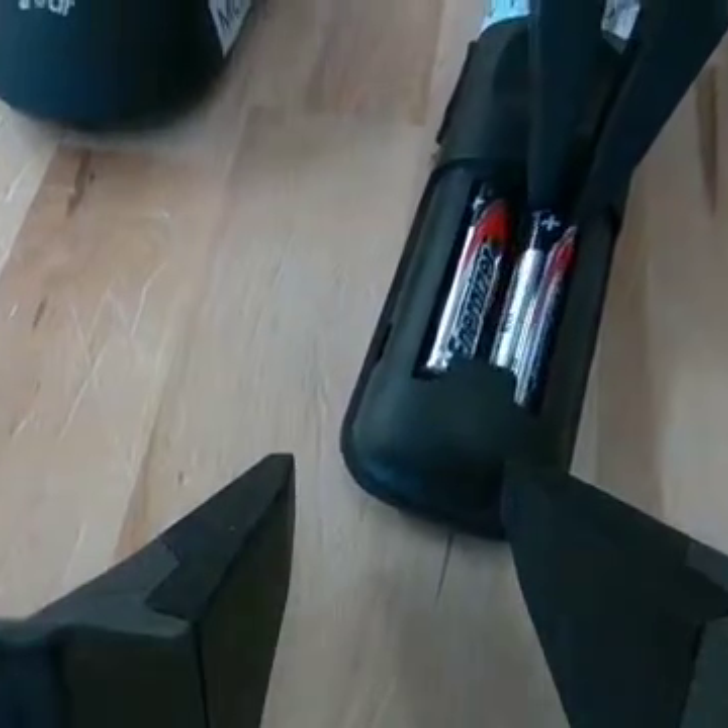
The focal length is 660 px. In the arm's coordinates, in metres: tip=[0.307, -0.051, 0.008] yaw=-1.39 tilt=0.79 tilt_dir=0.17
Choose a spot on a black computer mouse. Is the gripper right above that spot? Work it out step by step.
Black computer mouse: at (102, 49)
Where the gripper would land: (394, 496)
Error right in the image ≈ -0.062 m
Error up in the image ≈ 0.096 m
Image right, in the arm's axes = (cos(yaw), sin(yaw)) = (cos(-1.39), sin(-1.39)) = (0.180, -0.984)
Image up, in the arm's axes = (-sin(yaw), cos(yaw)) = (0.984, 0.180)
Move = error right × image right + error up × image up = -0.062 × (0.180, -0.984) + 0.096 × (0.984, 0.180) = (0.083, 0.078) m
New position = tip + move = (0.307, -0.051) + (0.083, 0.078) = (0.390, 0.027) m
Length of the move = √(0.083² + 0.078²) = 0.114 m
Lined up (within 0.02 m)? 0.114 ≥ 0.02, so no
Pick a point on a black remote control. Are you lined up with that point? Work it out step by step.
Black remote control: at (484, 346)
Where the gripper would land: (394, 496)
Error right in the image ≈ 0.017 m
Error up in the image ≈ 0.026 m
Image right, in the arm's axes = (cos(yaw), sin(yaw)) = (cos(-1.39), sin(-1.39)) = (0.180, -0.984)
Image up, in the arm's axes = (-sin(yaw), cos(yaw)) = (0.984, 0.180)
Move = error right × image right + error up × image up = 0.017 × (0.180, -0.984) + 0.026 × (0.984, 0.180) = (0.029, -0.012) m
New position = tip + move = (0.307, -0.051) + (0.029, -0.012) = (0.336, -0.063) m
Length of the move = √(0.029² + (-0.012)²) = 0.031 m
Lined up (within 0.02 m)? 0.031 ≥ 0.02, so no
